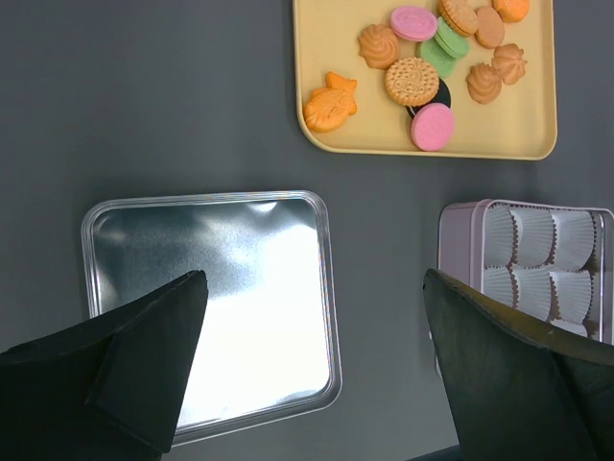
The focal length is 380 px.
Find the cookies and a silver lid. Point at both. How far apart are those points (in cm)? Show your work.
Cookies: at (413, 82), depth ≈ 33.8 cm
Silver lid: at (251, 259), depth ≈ 30.7 cm
Difference in the image plane ≈ 21.2 cm
Depth difference = 33.8 - 30.7 = 3.1 cm
Straight-line distance = √(difference in the image plane² + depth difference²) = √(21.2² + 3.1²) = 21.4 cm
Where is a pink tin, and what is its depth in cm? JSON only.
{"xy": [459, 223], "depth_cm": 35.1}
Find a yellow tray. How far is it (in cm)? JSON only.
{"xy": [523, 130], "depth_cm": 41.5}
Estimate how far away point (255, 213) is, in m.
0.308
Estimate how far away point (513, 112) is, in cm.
41.0
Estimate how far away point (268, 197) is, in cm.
31.0
